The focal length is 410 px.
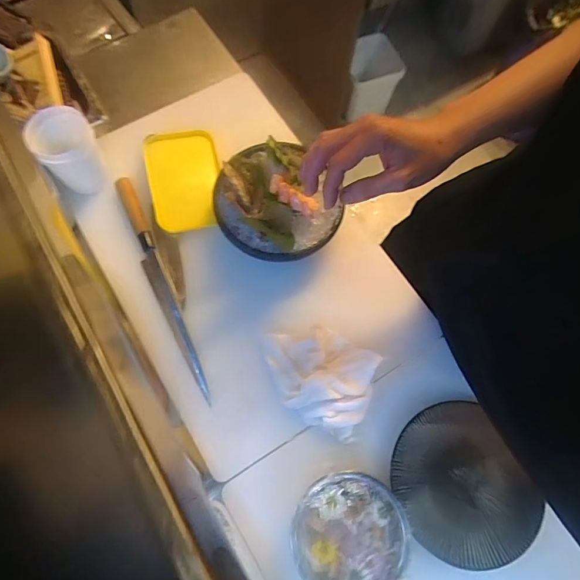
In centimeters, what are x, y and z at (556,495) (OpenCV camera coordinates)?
(26.3, 20.4, 41.2)

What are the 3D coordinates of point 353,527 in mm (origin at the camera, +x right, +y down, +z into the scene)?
(75, 282, 483)

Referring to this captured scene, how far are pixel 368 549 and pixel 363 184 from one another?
423 millimetres

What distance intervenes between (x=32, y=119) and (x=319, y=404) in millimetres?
587

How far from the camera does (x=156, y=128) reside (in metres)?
0.766

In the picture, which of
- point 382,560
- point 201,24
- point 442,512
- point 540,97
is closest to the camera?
point 540,97

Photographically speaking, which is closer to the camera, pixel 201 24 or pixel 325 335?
pixel 325 335

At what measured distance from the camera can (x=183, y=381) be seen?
591 millimetres

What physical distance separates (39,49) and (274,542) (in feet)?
2.752

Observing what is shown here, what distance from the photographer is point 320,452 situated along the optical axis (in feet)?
1.856

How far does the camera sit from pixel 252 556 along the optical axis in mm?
528

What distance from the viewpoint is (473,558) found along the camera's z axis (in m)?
0.512

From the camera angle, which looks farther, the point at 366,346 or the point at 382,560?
the point at 366,346

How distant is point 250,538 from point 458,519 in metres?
0.270

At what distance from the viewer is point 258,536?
537 mm

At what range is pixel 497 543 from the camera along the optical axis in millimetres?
518

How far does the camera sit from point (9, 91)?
25.07 inches

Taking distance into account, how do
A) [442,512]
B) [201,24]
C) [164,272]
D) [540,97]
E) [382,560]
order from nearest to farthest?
[540,97] → [382,560] → [442,512] → [164,272] → [201,24]

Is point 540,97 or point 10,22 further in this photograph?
point 10,22

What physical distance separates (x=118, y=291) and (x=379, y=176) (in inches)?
16.58

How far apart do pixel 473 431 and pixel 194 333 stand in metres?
0.421

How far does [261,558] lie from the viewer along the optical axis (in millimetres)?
531

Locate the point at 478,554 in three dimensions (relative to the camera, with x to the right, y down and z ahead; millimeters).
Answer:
(234, 329, 513)
